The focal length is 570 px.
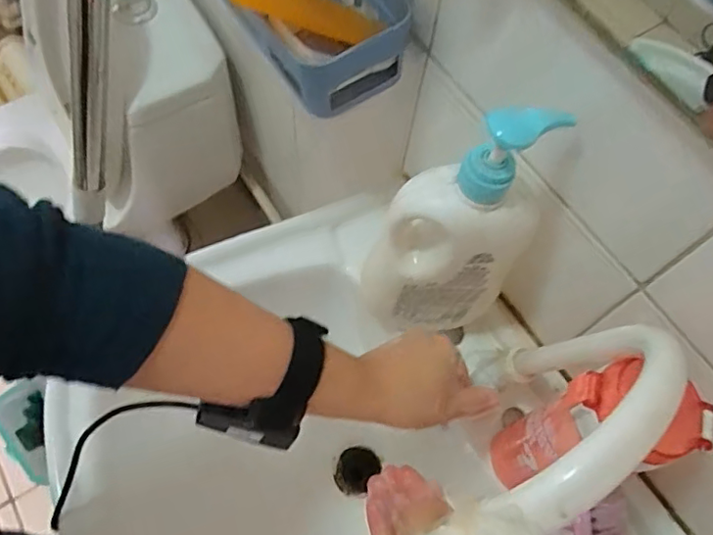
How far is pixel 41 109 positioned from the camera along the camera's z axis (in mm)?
1145

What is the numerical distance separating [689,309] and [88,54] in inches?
19.32

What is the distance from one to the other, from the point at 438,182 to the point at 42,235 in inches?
9.68

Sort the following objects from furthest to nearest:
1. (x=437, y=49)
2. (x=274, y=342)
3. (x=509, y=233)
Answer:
(x=437, y=49), (x=509, y=233), (x=274, y=342)

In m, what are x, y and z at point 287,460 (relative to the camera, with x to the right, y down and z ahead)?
(-0.075, 0.209, 0.616)

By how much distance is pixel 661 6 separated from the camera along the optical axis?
187.8cm

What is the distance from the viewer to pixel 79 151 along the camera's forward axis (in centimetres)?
46.7

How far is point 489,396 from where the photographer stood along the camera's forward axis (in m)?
0.417

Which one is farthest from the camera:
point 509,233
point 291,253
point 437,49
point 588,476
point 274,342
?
point 291,253

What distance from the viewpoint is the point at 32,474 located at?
86.7cm

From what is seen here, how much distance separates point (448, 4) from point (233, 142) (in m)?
0.658

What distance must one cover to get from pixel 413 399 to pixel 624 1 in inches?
80.56

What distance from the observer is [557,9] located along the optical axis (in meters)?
0.337

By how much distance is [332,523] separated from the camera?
59.9 centimetres

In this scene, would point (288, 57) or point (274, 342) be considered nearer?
point (274, 342)

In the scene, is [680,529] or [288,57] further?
[680,529]

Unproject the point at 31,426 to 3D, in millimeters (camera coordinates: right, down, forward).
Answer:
(-503, 247, 881)

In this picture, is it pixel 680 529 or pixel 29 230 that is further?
pixel 680 529

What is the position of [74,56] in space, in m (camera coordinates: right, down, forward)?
(-0.195, -0.147, 0.394)

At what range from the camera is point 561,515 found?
0.759ft

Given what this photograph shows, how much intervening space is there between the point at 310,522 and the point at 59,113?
3.228 feet

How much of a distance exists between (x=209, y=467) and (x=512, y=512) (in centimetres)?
42.6

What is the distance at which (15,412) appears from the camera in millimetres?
887
